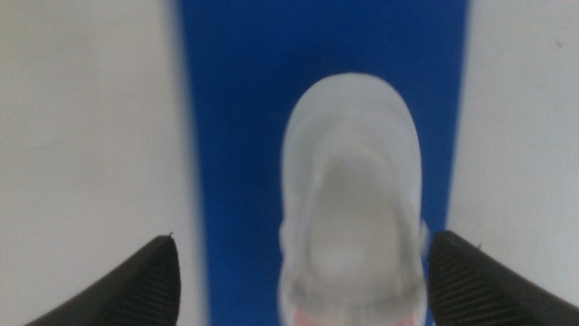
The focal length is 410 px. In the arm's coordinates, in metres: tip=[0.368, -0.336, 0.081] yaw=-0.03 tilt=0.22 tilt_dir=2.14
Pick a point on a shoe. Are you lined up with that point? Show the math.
Shoe: pixel (353, 276)
Going straight down, the gripper lands at: (317, 205)
Error right in the picture ≈ 0.014 m
Error up in the picture ≈ -0.031 m
Picture right, in the arm's axes = (cos(yaw), sin(yaw)) = (cos(-0.03), sin(-0.03)) = (1.000, -0.030)
Picture up, in the arm's axes = (-sin(yaw), cos(yaw)) = (0.030, 1.000)
Move = error right × picture right + error up × picture up = 0.014 × (1.000, -0.030) + (-0.031) × (0.030, 1.000) = (0.013, -0.031) m
Goal = tip + move = (0.368, -0.336) + (0.013, -0.031) = (0.381, -0.367) m
Length of the move = √(0.013² + (-0.031)²) = 0.034 m
Lined up (within 0.02 m)? 0.034 ≥ 0.02, so no
